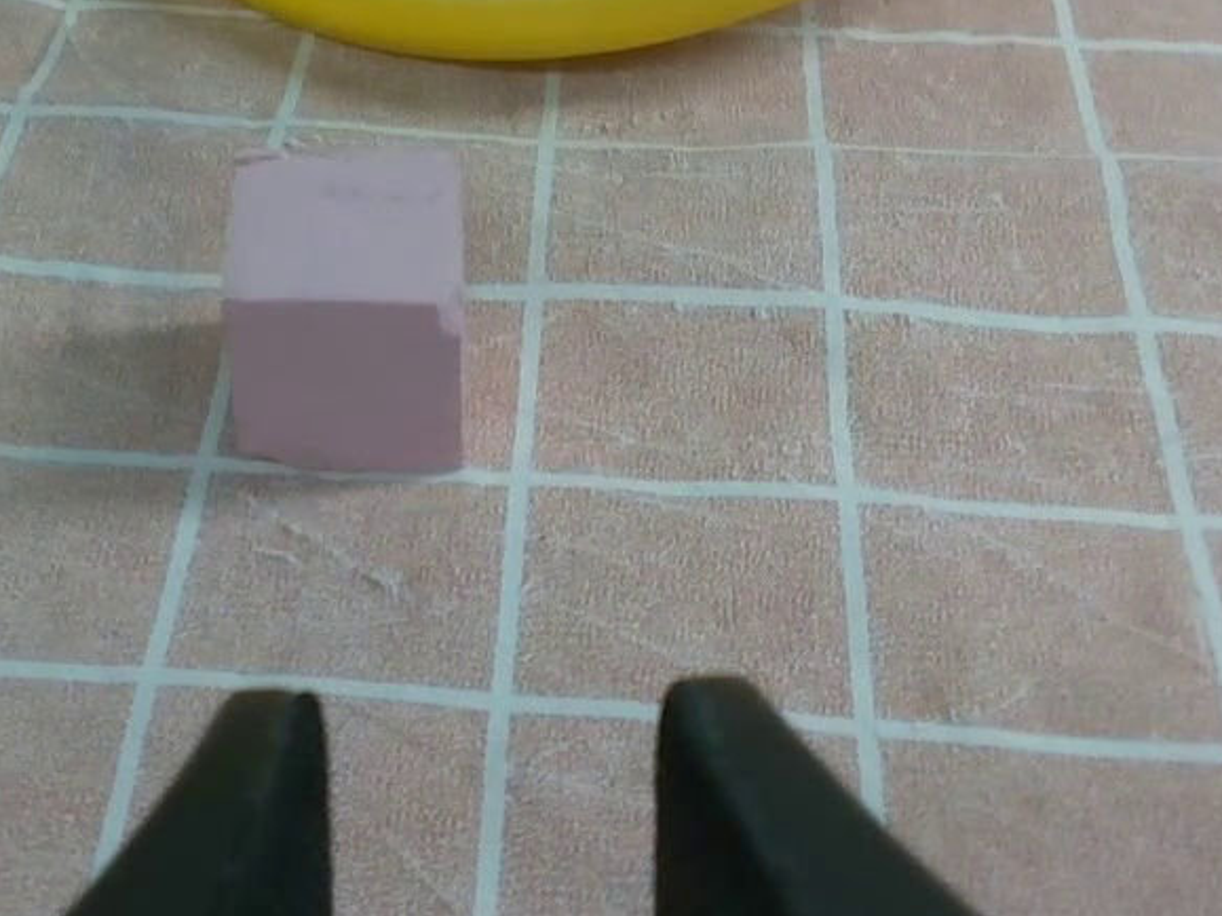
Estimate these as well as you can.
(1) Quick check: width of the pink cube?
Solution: Approx. 34mm
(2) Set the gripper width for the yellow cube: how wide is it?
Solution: No yellow cube in view
